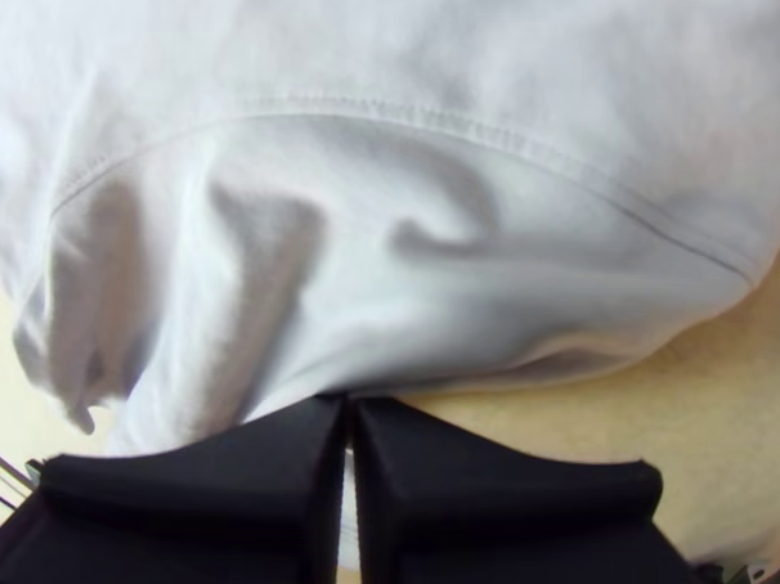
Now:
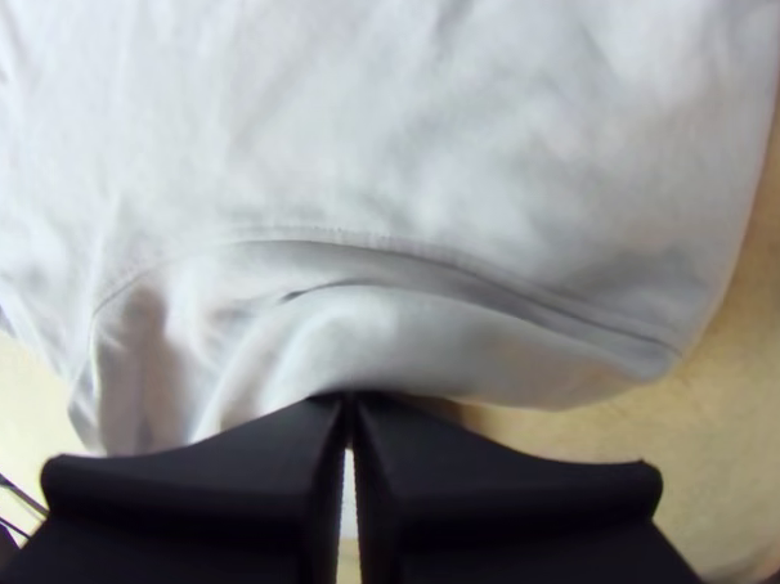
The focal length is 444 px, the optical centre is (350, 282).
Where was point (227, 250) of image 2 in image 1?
[226, 128]
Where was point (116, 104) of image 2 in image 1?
out of view
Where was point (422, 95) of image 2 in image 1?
out of view
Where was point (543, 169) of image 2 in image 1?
[627, 51]
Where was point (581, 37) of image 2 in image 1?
out of view
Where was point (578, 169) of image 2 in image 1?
[664, 57]
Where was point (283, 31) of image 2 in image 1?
out of view
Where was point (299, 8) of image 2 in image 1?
out of view
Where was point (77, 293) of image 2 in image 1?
[37, 197]
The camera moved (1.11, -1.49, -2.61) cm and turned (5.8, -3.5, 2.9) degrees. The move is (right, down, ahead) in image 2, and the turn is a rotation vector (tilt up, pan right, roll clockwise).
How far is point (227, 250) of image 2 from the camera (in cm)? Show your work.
Same point in image 1: (226, 128)
Lens distortion: too large to triangulate
Estimated depth ≈ 12.0 cm
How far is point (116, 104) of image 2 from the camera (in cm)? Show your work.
Same point in image 1: out of view, so can't triangulate
Estimated depth ≈ 12.3 cm
